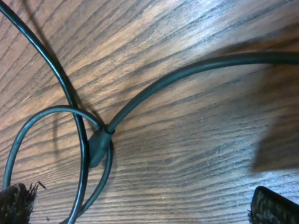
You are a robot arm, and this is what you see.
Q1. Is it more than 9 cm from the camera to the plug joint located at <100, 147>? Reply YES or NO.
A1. YES

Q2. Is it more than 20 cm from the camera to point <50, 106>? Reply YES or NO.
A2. NO

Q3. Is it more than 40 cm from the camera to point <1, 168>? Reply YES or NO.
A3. NO

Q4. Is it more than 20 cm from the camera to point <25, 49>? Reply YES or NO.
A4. NO

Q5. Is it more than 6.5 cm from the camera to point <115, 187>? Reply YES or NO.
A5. YES

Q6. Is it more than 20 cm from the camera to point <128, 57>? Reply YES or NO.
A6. NO

